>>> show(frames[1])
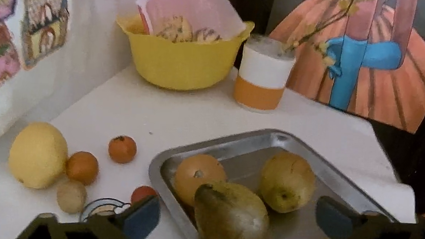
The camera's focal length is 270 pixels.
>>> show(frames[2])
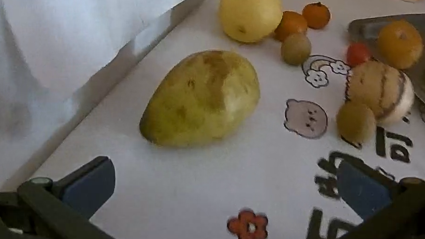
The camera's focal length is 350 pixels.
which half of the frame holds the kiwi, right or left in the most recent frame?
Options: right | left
right
